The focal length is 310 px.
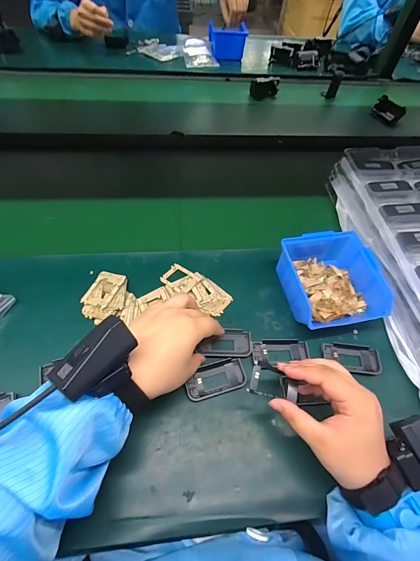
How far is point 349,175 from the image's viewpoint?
560mm

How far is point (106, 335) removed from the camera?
258mm

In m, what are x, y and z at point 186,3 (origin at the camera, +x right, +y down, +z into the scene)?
(-0.166, -1.976, 2.214)

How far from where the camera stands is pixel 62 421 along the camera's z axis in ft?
0.771

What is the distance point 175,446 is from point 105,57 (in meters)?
1.129

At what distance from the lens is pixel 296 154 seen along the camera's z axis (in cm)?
75.3

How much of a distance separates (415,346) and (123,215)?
50.3cm

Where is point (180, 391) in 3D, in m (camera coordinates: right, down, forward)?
(-0.036, 0.134, 0.375)

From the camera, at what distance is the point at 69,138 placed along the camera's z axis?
72.3 cm

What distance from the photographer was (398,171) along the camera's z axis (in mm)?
561

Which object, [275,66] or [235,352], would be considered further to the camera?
[275,66]

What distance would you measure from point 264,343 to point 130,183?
58.7 cm

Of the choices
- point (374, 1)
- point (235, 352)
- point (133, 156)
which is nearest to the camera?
point (235, 352)

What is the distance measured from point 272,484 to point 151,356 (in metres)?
0.197

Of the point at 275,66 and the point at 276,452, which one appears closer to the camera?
the point at 276,452

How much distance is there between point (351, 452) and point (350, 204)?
1.356 ft

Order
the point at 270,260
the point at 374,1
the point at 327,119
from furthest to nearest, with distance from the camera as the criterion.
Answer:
1. the point at 374,1
2. the point at 327,119
3. the point at 270,260

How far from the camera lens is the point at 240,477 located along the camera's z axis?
0.338 m

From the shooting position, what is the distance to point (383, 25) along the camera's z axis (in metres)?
1.048

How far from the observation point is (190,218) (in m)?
0.566

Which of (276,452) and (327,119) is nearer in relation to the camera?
(276,452)

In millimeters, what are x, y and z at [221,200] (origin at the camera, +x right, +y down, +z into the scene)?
(22, -151, 587)

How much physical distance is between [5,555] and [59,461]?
7.9 centimetres
